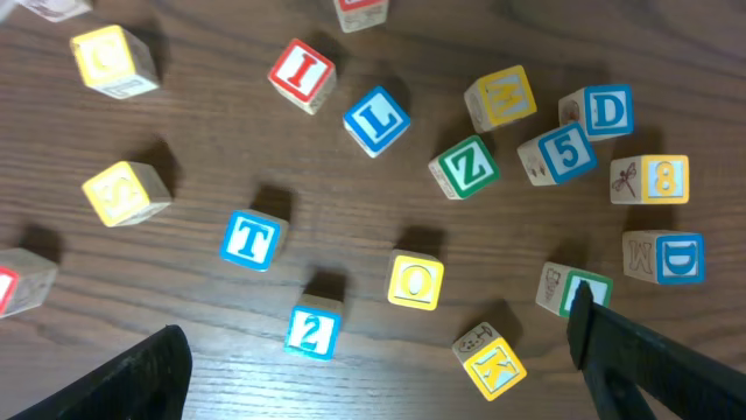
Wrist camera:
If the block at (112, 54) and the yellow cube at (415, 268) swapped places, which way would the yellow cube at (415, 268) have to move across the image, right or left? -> Left.
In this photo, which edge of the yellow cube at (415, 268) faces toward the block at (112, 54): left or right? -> Left.
